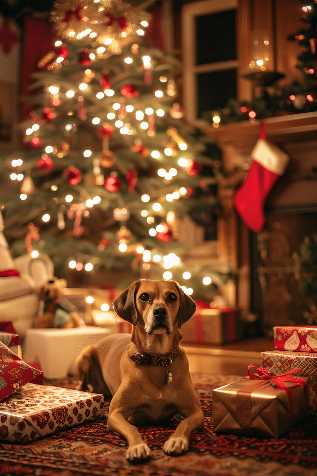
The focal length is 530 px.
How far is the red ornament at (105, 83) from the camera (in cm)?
426.6
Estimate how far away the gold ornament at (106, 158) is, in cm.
446.9
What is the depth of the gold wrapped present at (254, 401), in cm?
203.7
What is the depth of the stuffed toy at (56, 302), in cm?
344.1
